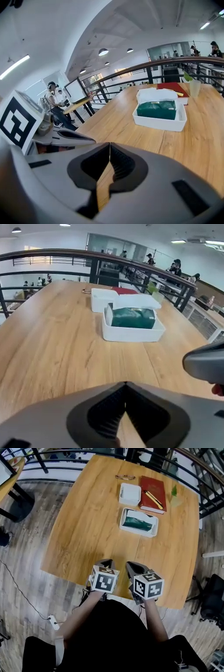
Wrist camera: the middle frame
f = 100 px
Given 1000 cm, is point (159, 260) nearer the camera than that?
Yep.

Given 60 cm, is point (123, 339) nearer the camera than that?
Yep.

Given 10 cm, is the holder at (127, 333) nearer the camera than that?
Nope.

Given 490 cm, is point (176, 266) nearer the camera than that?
Yep.

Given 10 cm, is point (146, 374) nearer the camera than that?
Nope.

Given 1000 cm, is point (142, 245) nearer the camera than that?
Yep.

